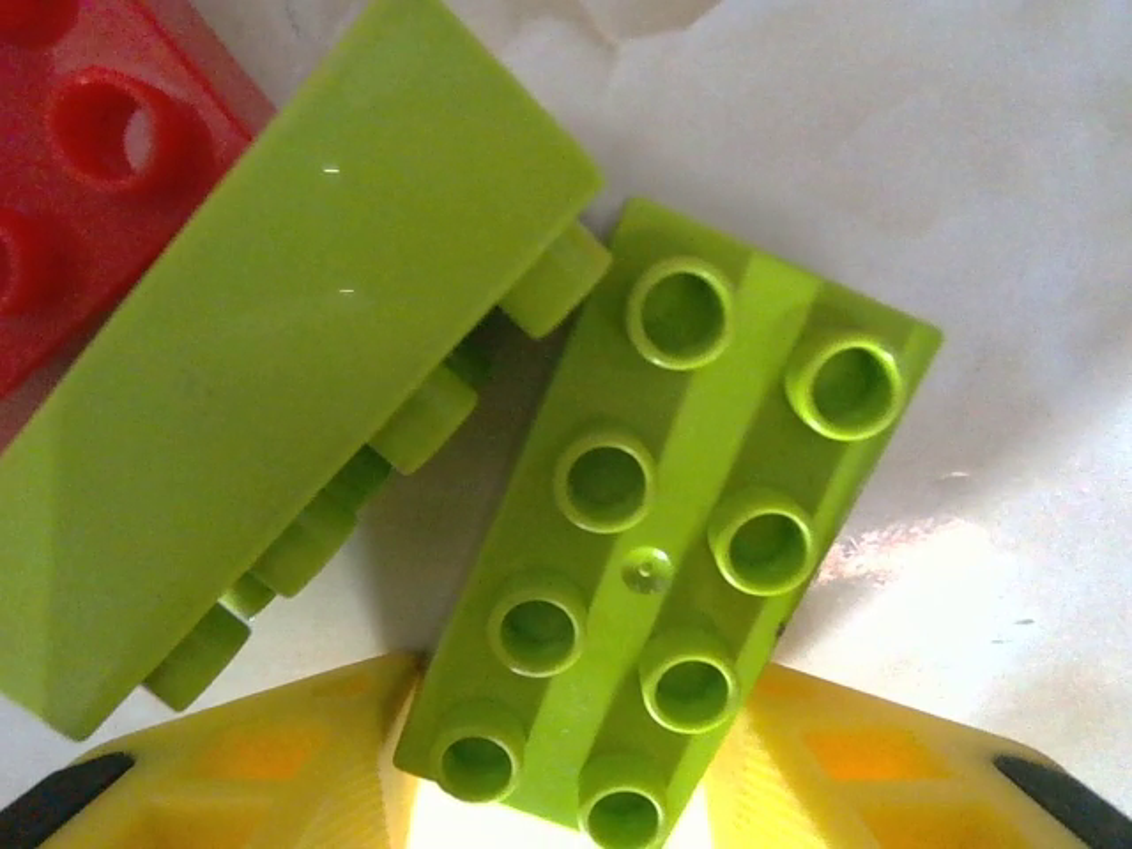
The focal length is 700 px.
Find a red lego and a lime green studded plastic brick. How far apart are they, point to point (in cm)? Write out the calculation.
Red lego: at (128, 107), depth: about 5.7 cm
Lime green studded plastic brick: at (729, 393), depth: about 6.7 cm
Offset in the image plane: about 5.7 cm
Depth offset = 6.7 - 5.7 = 1.0 cm
Total distance = sqrt(offset in the image plane^2 + depth offset^2) = sqrt(5.7^2 + 1.0^2) = 5.8 cm
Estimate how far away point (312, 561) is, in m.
0.061
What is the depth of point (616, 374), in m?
0.067
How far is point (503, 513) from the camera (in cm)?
7.1
